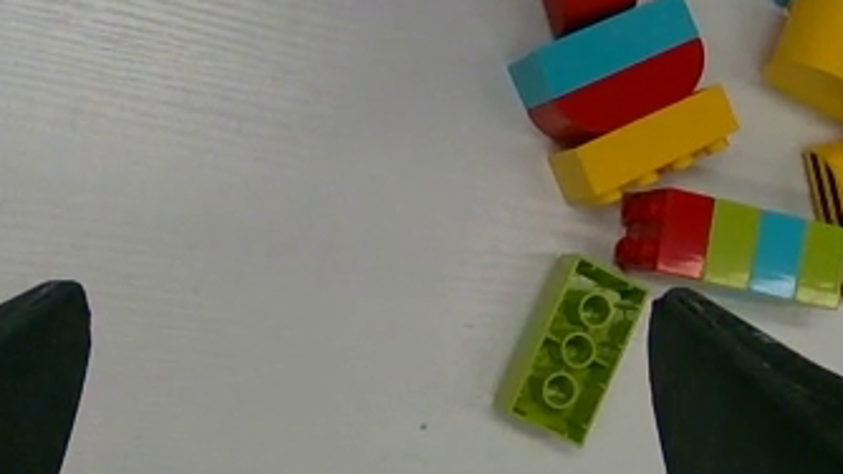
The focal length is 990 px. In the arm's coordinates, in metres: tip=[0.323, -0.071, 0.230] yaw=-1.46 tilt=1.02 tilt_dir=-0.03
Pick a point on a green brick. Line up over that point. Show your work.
Green brick: at (589, 306)
Where the gripper would land: (248, 307)
Error right in the picture: about 0.125 m
Error up in the picture: about 0.001 m
Picture right, in the arm's axes = (cos(yaw), sin(yaw)) = (cos(-1.46), sin(-1.46)) = (0.111, -0.994)
Picture up, in the arm's axes = (-sin(yaw), cos(yaw)) = (0.994, 0.111)
Move = error right * picture right + error up * picture up = 0.125 * (0.111, -0.994) + 0.001 * (0.994, 0.111) = (0.015, -0.124) m
Target = tip + move = (0.323, -0.071) + (0.015, -0.124) = (0.338, -0.195) m
Distance to move = sqrt(0.015^2 + (-0.124)^2) = 0.125 m
Lined up to begin with (within 0.02 m)? 0.125 >= 0.02, so no
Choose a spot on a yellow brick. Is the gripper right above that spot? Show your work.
Yellow brick: at (695, 127)
Where the gripper would land: (248, 307)
Error right in the picture: about 0.156 m
Error up in the picture: about 0.066 m
Picture right, in the arm's axes = (cos(yaw), sin(yaw)) = (cos(-1.46), sin(-1.46)) = (0.111, -0.994)
Picture up, in the arm's axes = (-sin(yaw), cos(yaw)) = (0.994, 0.111)
Move = error right * picture right + error up * picture up = 0.156 * (0.111, -0.994) + 0.066 * (0.994, 0.111) = (0.083, -0.148) m
Target = tip + move = (0.323, -0.071) + (0.083, -0.148) = (0.406, -0.219) m
Distance to move = sqrt(0.083^2 + (-0.148)^2) = 0.170 m
Lined up (within 0.02 m)? 0.170 >= 0.02, so no
